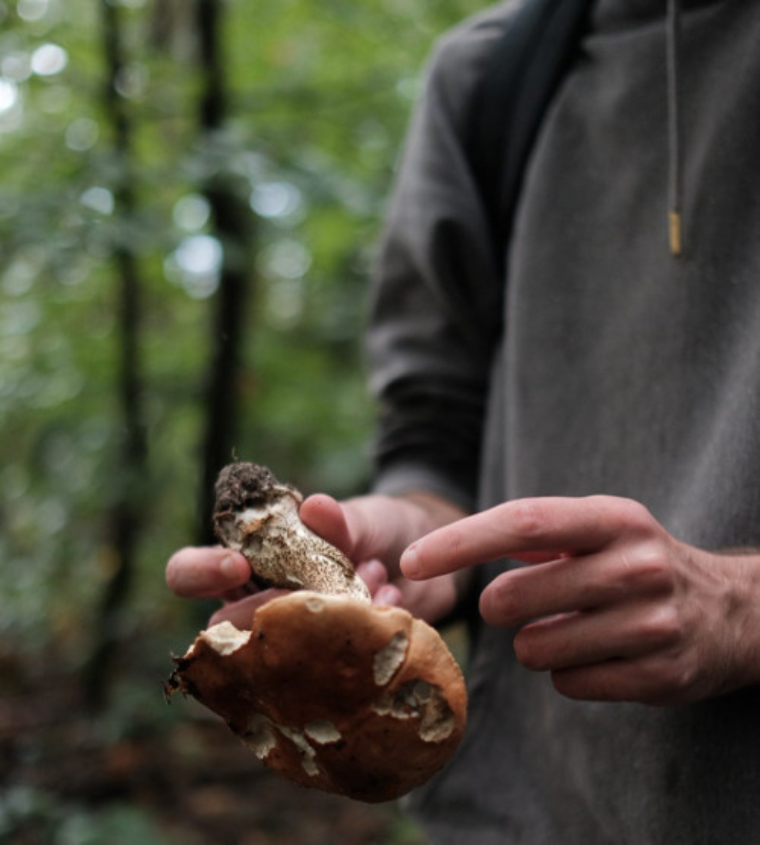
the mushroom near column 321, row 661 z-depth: 39.9 cm
